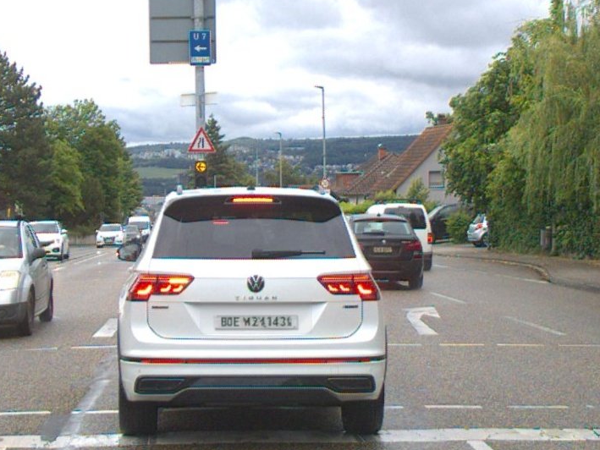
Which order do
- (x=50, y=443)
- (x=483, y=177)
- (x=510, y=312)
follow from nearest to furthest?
(x=50, y=443) < (x=510, y=312) < (x=483, y=177)

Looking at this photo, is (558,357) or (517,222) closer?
(558,357)

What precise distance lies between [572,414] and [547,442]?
48.8 inches

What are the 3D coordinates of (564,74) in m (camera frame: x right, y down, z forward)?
(7.52, -4.12, 39.23)

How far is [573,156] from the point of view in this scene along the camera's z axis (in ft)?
126

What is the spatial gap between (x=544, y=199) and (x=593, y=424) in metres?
36.6

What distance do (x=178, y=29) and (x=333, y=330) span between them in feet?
108

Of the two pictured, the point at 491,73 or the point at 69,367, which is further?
the point at 491,73

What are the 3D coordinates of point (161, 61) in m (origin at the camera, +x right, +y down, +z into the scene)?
(-4.17, -4.66, 40.71)

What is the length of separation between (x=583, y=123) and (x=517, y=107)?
9.49m

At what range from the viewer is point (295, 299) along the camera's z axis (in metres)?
8.60

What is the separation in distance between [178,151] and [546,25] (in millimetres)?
13599

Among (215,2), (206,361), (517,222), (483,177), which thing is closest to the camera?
(206,361)

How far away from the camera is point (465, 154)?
53.6 m

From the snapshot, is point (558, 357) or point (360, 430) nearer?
point (360, 430)

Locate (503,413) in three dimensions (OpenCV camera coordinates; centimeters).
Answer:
(155, 136, 1047)

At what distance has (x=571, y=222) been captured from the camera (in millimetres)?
44469

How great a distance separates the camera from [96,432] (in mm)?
9486

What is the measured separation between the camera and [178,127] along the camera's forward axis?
1596 inches

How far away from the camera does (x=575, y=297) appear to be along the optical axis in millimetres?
25434

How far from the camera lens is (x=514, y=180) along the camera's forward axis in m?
46.5

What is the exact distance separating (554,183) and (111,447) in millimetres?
32389

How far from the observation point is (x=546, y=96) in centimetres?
3848
